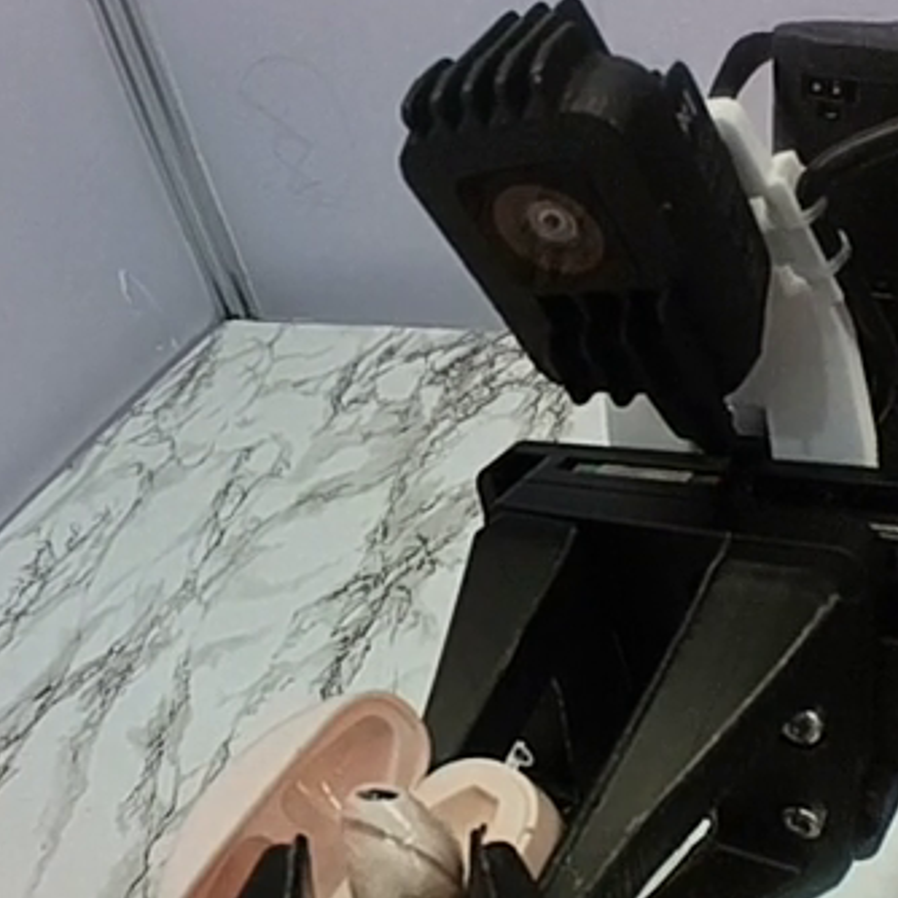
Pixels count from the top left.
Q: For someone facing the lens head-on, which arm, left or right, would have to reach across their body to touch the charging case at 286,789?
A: left
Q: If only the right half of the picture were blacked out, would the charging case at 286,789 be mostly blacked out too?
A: no
